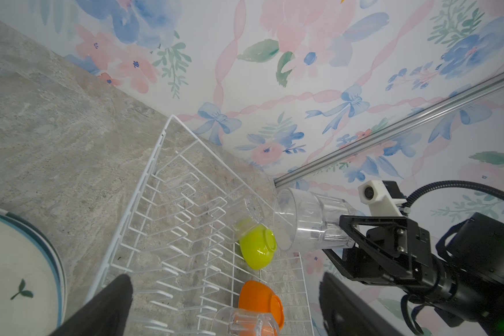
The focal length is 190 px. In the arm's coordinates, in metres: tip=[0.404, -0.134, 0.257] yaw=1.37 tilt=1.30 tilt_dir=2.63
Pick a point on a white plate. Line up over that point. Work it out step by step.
White plate: at (8, 278)
Spot straight below the gripper: (64, 321)
Gap right in the picture: about -0.066 m
Gap up in the picture: about 0.026 m
Picture right, in the arm's axes = (cos(yaw), sin(yaw)) = (cos(1.37), sin(1.37)) = (0.199, 0.980)
Picture up, in the arm's axes = (-sin(yaw), cos(yaw)) = (-0.980, 0.199)
Move = gap right * picture right + gap up * picture up = -0.066 * (0.199, 0.980) + 0.026 * (-0.980, 0.199) = (-0.039, -0.060) m
New position = tip + move = (0.404, -0.134) + (-0.039, -0.060) = (0.365, -0.194) m
Distance to move = sqrt((-0.039)^2 + (-0.060)^2) = 0.072 m
Already lined up (within 0.02 m)? 0.072 >= 0.02, so no
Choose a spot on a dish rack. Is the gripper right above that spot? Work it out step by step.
Dish rack: at (187, 269)
Spot straight below the gripper: (64, 321)
Gap right in the picture: about 0.167 m
Gap up in the picture: about 0.084 m
Picture right, in the arm's axes = (cos(yaw), sin(yaw)) = (cos(1.37), sin(1.37)) = (0.199, 0.980)
Picture up, in the arm's axes = (-sin(yaw), cos(yaw)) = (-0.980, 0.199)
Move = gap right * picture right + gap up * picture up = 0.167 * (0.199, 0.980) + 0.084 * (-0.980, 0.199) = (-0.049, 0.180) m
New position = tip + move = (0.404, -0.134) + (-0.049, 0.180) = (0.355, 0.046) m
Distance to move = sqrt((-0.049)^2 + 0.180^2) = 0.187 m
Lined up (within 0.02 m)? 0.187 >= 0.02, so no
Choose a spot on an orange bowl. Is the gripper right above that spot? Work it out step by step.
Orange bowl: at (258, 299)
Spot straight below the gripper: (64, 321)
Gap right in the picture: about 0.304 m
Gap up in the picture: about 0.046 m
Picture right, in the arm's axes = (cos(yaw), sin(yaw)) = (cos(1.37), sin(1.37)) = (0.199, 0.980)
Picture up, in the arm's axes = (-sin(yaw), cos(yaw)) = (-0.980, 0.199)
Move = gap right * picture right + gap up * picture up = 0.304 * (0.199, 0.980) + 0.046 * (-0.980, 0.199) = (0.015, 0.307) m
New position = tip + move = (0.404, -0.134) + (0.015, 0.307) = (0.419, 0.173) m
Distance to move = sqrt(0.015^2 + 0.307^2) = 0.307 m
Lined up (within 0.02 m)? 0.307 >= 0.02, so no
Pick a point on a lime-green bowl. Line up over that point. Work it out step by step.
Lime-green bowl: at (258, 243)
Spot straight below the gripper: (64, 321)
Gap right in the picture: about 0.313 m
Gap up in the picture: about 0.155 m
Picture right, in the arm's axes = (cos(yaw), sin(yaw)) = (cos(1.37), sin(1.37)) = (0.199, 0.980)
Picture up, in the arm's axes = (-sin(yaw), cos(yaw)) = (-0.980, 0.199)
Move = gap right * picture right + gap up * picture up = 0.313 * (0.199, 0.980) + 0.155 * (-0.980, 0.199) = (-0.090, 0.338) m
New position = tip + move = (0.404, -0.134) + (-0.090, 0.338) = (0.314, 0.204) m
Distance to move = sqrt((-0.090)^2 + 0.338^2) = 0.350 m
Already lined up (within 0.02 m)? 0.350 >= 0.02, so no
